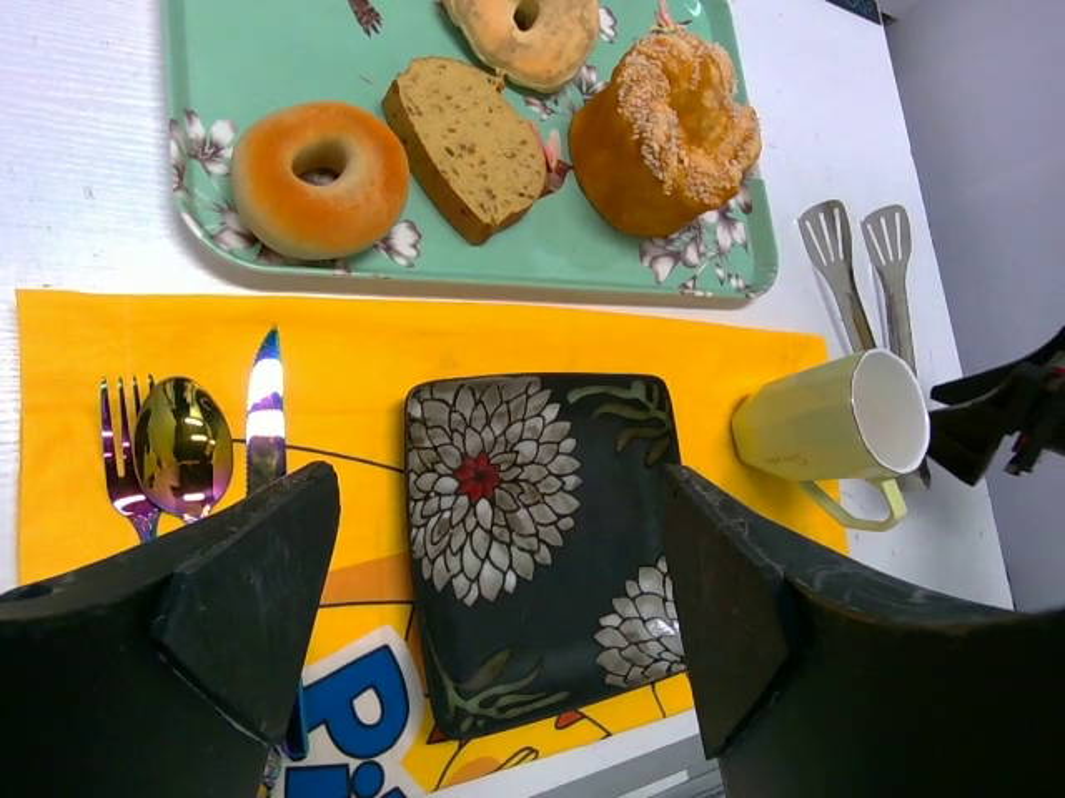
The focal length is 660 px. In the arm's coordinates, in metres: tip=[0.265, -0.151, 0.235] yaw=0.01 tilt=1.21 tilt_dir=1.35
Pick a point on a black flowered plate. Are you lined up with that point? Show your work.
Black flowered plate: at (544, 589)
Where the gripper would land if lowered straight down: (294, 532)
Gap right in the image ≈ 0.147 m
Gap up in the image ≈ -0.027 m
Image right, in the arm's axes = (cos(yaw), sin(yaw)) = (cos(0.01), sin(0.01)) = (1.000, 0.010)
Image up, in the arm's axes = (-sin(yaw), cos(yaw)) = (-0.010, 1.000)
Move = gap right × image right + gap up × image up = 0.147 × (1.000, 0.010) + (-0.027) × (-0.010, 1.000) = (0.147, -0.026) m
Goal = tip + move = (0.265, -0.151) + (0.147, -0.026) = (0.412, -0.177) m
Distance to move = √(0.147² + (-0.026)²) = 0.149 m
Lined up (within 0.02 m)? 0.149 ≥ 0.02, so no
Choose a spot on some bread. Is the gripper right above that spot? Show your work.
Bread: at (475, 157)
Where the gripper would land if lowered straight down: (294, 532)
Gap right in the image ≈ 0.080 m
Gap up in the image ≈ 0.227 m
Image right, in the arm's axes = (cos(yaw), sin(yaw)) = (cos(0.01), sin(0.01)) = (1.000, 0.010)
Image up, in the arm's axes = (-sin(yaw), cos(yaw)) = (-0.010, 1.000)
Move = gap right × image right + gap up × image up = 0.080 × (1.000, 0.010) + 0.227 × (-0.010, 1.000) = (0.078, 0.228) m
Goal = tip + move = (0.265, -0.151) + (0.078, 0.228) = (0.343, 0.077) m
Distance to move = √(0.078² + 0.228²) = 0.241 m
Lined up (within 0.02 m)? 0.241 ≥ 0.02, so no
